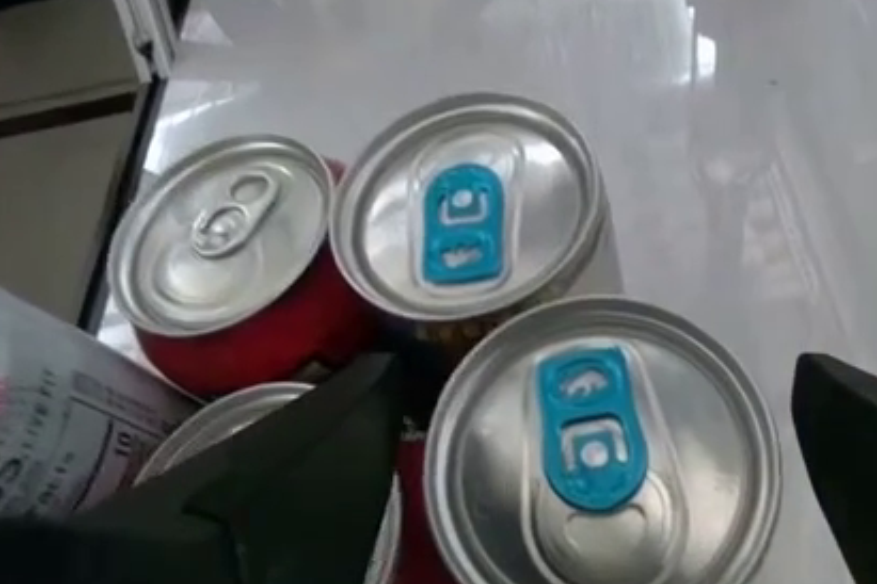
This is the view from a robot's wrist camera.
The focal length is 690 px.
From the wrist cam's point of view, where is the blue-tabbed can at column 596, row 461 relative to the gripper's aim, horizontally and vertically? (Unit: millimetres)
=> 1 to the left; 5 down
